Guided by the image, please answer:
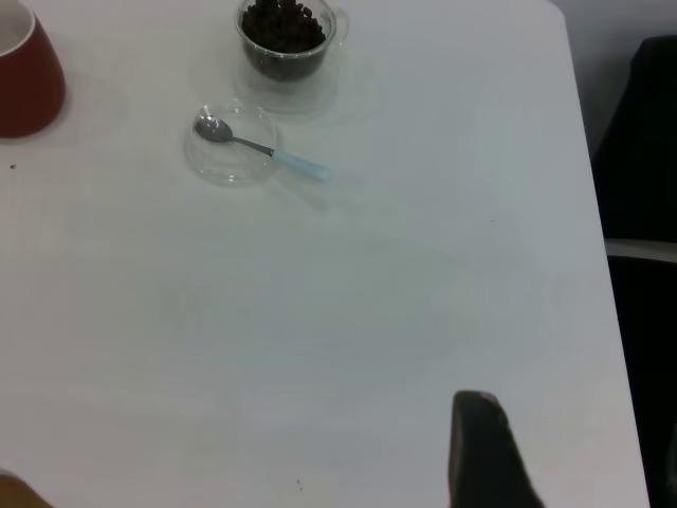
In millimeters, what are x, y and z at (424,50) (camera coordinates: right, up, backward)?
(95, 217, -670)

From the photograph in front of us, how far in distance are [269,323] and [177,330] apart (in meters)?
0.069

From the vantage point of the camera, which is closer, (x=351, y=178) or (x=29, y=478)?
(x=29, y=478)

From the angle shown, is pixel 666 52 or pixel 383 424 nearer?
pixel 383 424

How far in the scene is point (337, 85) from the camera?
0.631 metres

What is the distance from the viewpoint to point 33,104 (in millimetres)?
526

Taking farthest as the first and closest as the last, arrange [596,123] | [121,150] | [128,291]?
[596,123]
[121,150]
[128,291]

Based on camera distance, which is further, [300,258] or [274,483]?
[300,258]

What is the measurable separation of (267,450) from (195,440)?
0.163ft

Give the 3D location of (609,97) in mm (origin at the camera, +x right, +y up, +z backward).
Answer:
(374, 219, -878)

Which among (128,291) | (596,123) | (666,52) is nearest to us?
(128,291)

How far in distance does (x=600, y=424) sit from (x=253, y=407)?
0.845 ft

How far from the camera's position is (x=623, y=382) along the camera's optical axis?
0.503 metres

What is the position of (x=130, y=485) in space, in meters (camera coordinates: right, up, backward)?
(-0.133, -0.148, -0.427)

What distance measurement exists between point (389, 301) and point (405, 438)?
11.0 centimetres

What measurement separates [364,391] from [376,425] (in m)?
0.027

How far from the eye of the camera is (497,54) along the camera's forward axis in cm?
67.8

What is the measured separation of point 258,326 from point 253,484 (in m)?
0.115

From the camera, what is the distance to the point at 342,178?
0.574 m

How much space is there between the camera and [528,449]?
0.469 meters

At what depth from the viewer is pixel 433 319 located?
513 millimetres

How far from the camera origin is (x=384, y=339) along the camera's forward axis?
499mm

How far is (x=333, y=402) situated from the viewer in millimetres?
469
